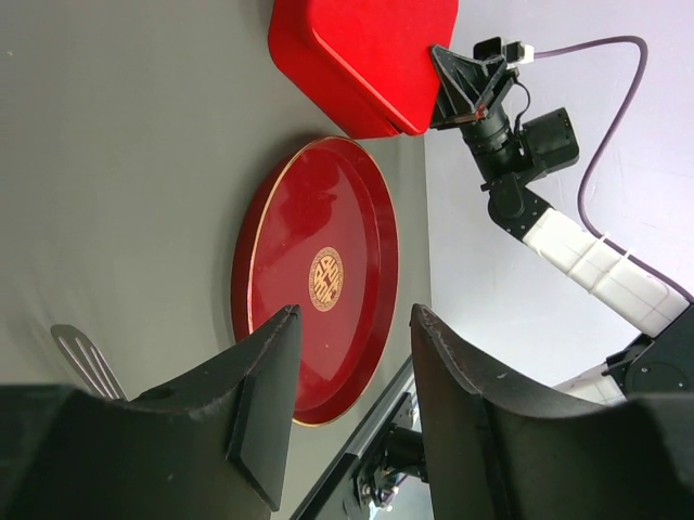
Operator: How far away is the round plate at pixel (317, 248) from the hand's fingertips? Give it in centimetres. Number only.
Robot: 30.4
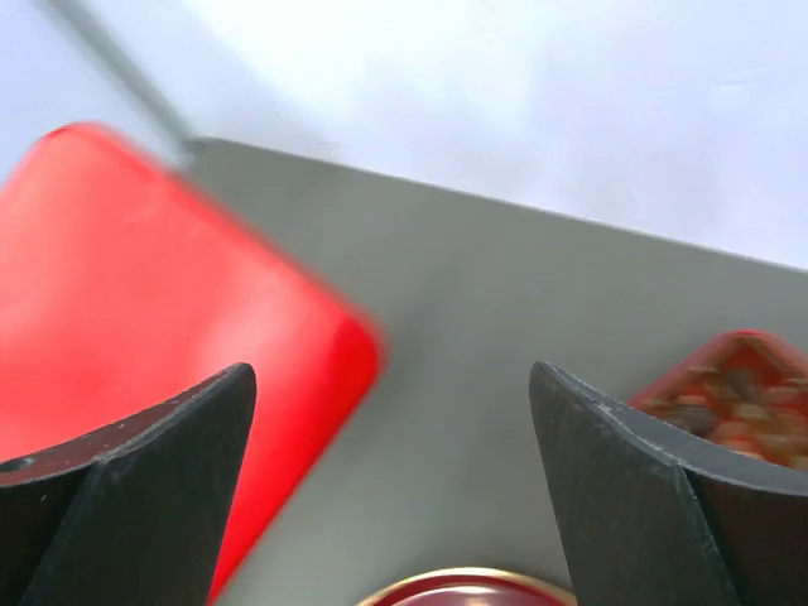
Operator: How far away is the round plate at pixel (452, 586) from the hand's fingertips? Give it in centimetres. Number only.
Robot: 29.9
